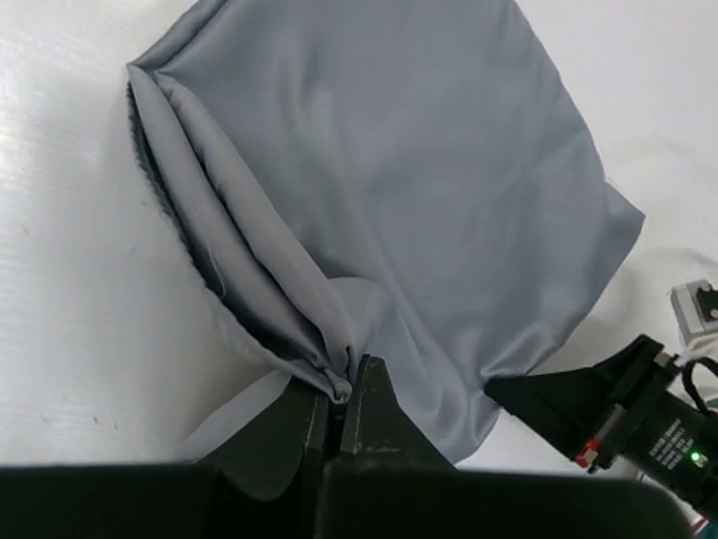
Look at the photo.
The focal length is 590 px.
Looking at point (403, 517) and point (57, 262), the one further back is point (57, 262).
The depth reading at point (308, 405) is 0.104 m.
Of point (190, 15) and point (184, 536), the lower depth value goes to point (184, 536).
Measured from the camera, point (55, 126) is 0.291 m away.
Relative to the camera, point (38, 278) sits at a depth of 0.299 m.
